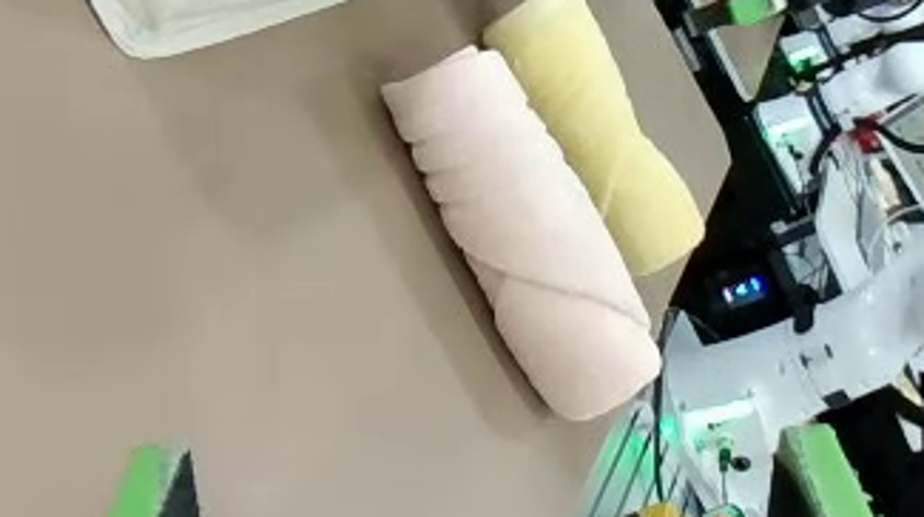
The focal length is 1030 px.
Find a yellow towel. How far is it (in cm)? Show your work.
Position in the image: (550, 41)
Edge pixels: (525, 4), (682, 254)
Size in pixels = √((682 − 525)² + (254 − 4)²) = 295 px
Physical size ≈ 20.9 cm
Depth = focal length × physical size ÷ size in pixels = 1030 × 20.9 ÷ 295 = 73.0 cm
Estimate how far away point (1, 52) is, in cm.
35.3
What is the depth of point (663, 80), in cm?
108.4
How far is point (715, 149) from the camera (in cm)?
114.8
